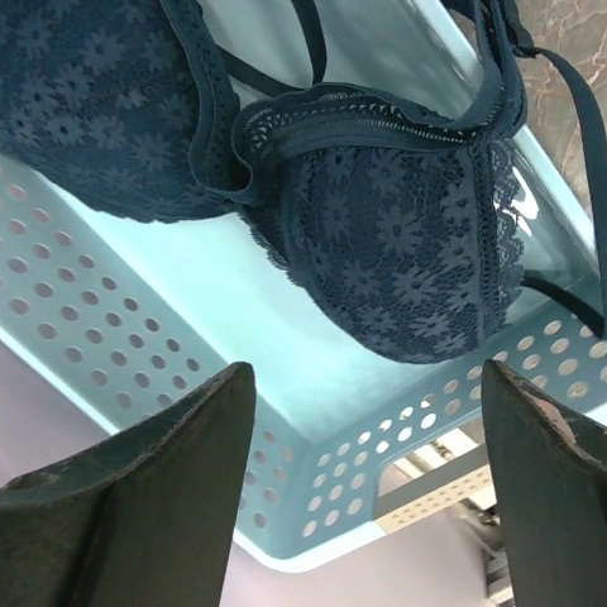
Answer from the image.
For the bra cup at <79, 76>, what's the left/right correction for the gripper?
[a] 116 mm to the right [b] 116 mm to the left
[b] 116 mm to the left
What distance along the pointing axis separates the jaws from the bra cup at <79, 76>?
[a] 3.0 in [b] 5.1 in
[b] 5.1 in
